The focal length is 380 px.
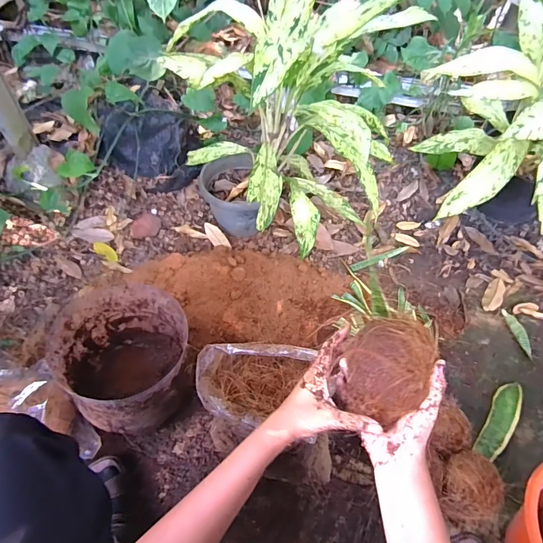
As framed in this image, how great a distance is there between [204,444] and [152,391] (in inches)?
8.24

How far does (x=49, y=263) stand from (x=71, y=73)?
0.953m

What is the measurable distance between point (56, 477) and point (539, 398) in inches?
38.30

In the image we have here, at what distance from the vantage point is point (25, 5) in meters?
1.583

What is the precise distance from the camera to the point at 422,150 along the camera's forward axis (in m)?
1.048

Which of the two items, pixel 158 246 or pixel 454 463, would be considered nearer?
pixel 454 463

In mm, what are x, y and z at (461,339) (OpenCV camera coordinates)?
(494, 176, 999)

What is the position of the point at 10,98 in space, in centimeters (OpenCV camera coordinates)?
(-68.8, -45.6, 101.2)

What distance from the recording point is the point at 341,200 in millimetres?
1045

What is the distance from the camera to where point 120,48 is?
4.291 feet

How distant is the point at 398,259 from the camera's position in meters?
1.177

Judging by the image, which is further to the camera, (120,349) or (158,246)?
(158,246)

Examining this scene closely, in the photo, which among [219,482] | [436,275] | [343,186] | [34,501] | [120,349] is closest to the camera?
[34,501]

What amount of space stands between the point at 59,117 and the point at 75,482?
1210 millimetres

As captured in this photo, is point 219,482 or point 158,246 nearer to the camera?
point 219,482

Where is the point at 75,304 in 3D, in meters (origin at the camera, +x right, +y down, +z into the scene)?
(-0.390, 0.066, 0.764)

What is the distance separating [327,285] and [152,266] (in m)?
0.502

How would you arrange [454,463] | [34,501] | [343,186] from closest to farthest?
[34,501] → [454,463] → [343,186]

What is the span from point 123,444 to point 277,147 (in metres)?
0.773

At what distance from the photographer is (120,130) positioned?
3.761 ft

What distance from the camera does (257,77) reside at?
63.3 centimetres

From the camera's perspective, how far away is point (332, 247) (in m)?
1.188

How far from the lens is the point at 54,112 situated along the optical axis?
1256mm
